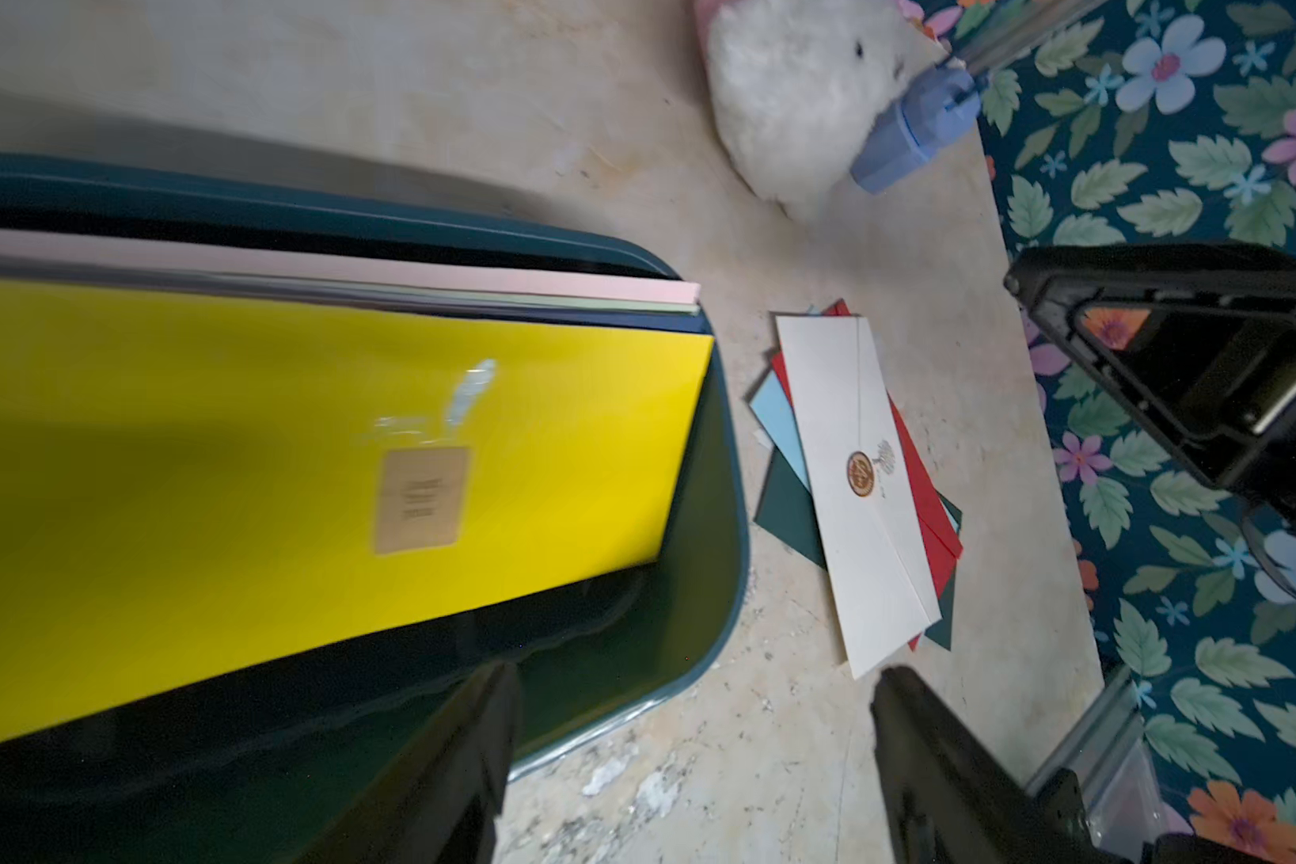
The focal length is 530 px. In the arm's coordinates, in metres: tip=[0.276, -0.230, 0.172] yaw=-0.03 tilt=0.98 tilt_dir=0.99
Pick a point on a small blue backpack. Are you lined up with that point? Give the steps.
Small blue backpack: pixel (917, 129)
Going straight down, the gripper lands at: (470, 630)
Offset right in the picture ≈ 0.275 m
Offset up in the picture ≈ 0.331 m
Picture right, in the arm's axes = (cos(yaw), sin(yaw)) = (cos(-0.03), sin(-0.03)) = (1.000, -0.030)
Picture up, in the arm's axes = (-sin(yaw), cos(yaw)) = (0.030, 1.000)
Move = offset right × picture right + offset up × picture up = 0.275 × (1.000, -0.030) + 0.331 × (0.030, 1.000) = (0.285, 0.323) m
New position = tip + move = (0.276, -0.230) + (0.285, 0.323) = (0.561, 0.093) m
Distance to move = √(0.285² + 0.323²) = 0.431 m
Lined up (within 0.02 m)? 0.431 ≥ 0.02, so no
